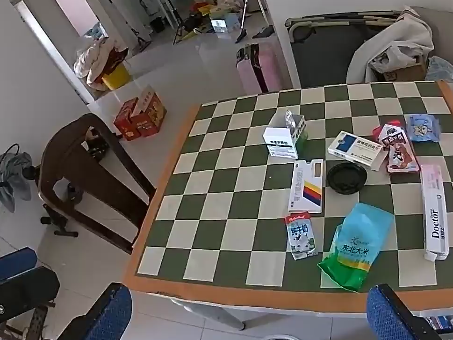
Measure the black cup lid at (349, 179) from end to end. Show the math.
True span ≈ 9.0 cm
Opposite edges: (327, 173), (365, 183)
Apparent span = √((365 - 327)² + (183 - 173)²) = 39 px
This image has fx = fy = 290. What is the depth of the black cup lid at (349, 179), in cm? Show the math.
Distance = focal length · true span / apparent span = 290 · 9.0 / 39 = 66.9 cm
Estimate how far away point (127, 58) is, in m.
4.144
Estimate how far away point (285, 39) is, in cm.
141.6
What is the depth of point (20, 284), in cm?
11.0
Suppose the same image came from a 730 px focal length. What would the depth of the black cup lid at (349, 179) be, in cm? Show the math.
Distance = focal length · true span / apparent span = 730 · 9.0 / 39 = 168.5 cm
